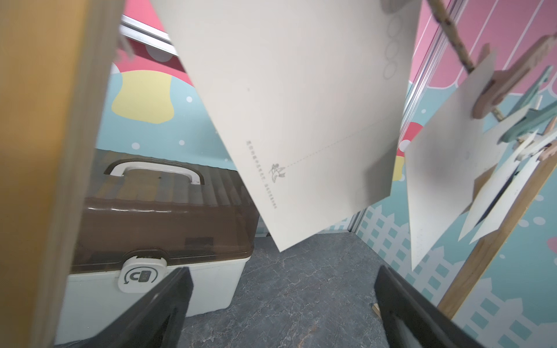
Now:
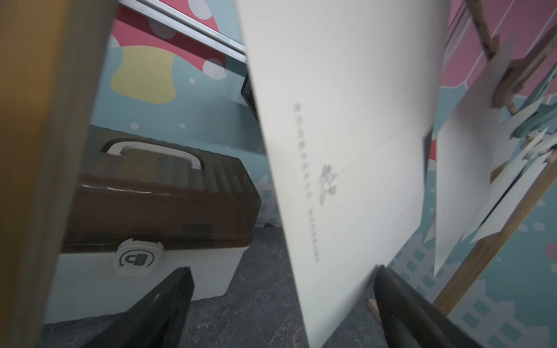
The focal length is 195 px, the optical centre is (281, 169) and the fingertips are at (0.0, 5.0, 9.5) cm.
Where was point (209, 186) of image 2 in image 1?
[208, 201]
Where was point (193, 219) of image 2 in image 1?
[194, 234]
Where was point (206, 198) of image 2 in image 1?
[206, 213]
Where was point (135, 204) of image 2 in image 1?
[138, 222]
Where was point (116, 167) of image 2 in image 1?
[119, 188]
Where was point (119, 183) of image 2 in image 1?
[123, 204]
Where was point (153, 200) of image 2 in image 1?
[155, 217]
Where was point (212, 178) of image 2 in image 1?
[211, 193]
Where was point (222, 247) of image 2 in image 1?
[224, 259]
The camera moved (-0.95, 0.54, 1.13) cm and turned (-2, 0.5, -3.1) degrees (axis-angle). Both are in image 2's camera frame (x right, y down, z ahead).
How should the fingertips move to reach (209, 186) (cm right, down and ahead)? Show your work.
Match in image 1: (208, 201)
Lens distortion: small
Corrected for the turn = (208, 201) rotated by (2, -0.5, 3.1) degrees = (205, 190)
Disparity in x = 205 - 209 = -4 px, too small to triangulate
Depth by eye ≈ 28.6 cm
Right of the camera = (x - centre x) · depth / focal length = (209 - 281) · 28.6 / 195 = -10.6 cm
Down from the camera = (y - centre y) · depth / focal length = (186 - 169) · 28.6 / 195 = 2.5 cm
From the fingertips = (right, down, depth) - fingertips = (-10.6, 2.5, 28.6) - (0.0, 5.0, 9.5) = (-10.6, -2.5, 19.1) cm
Between the fingers? no
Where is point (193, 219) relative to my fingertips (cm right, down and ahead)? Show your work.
Match in image 1: (194, 234)
Lens distortion: small
Corrected for the turn = (194, 234) rotated by (2, -0.5, 3.1) degrees = (190, 222)
Disparity in x = 190 - 193 = -3 px, too small to triangulate
Depth by eye ≈ 26.6 cm
Right of the camera ≈ -12.1 cm
Down from the camera ≈ 6.5 cm
From the fingertips = (right, down, depth) - fingertips = (-12.1, 6.5, 26.6) - (0.0, 5.0, 9.5) = (-12.1, 1.5, 17.1) cm
Between the fingers? no
